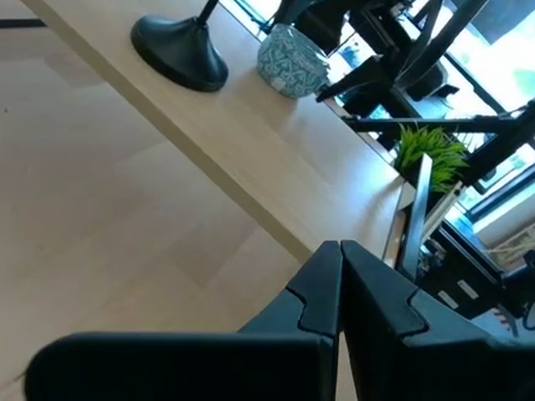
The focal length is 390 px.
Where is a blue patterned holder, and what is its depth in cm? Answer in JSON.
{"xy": [293, 62], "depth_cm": 32.7}
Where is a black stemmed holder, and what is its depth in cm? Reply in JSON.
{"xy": [173, 47], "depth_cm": 24.7}
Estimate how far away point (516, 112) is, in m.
0.600
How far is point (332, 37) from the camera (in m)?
0.625
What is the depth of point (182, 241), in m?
0.361
